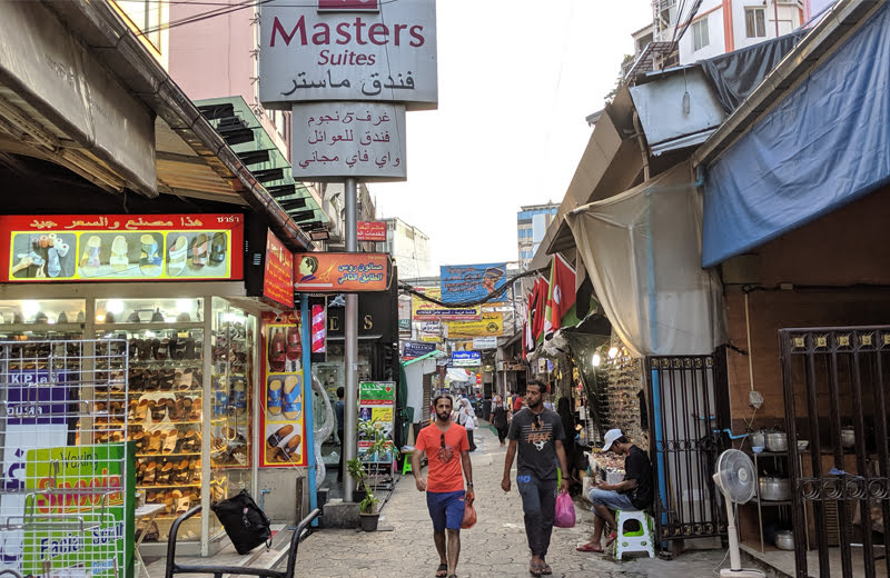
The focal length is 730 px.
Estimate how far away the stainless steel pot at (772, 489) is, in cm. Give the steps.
Endpoints: (758, 490), (790, 490)
Physical size ≈ 32.9 cm
Size in pixels = 790 - 758 = 32 px
Distance from the camera = focal length × physical size / size in pixels = 730 × 32.9 / 32 = 750.5 cm
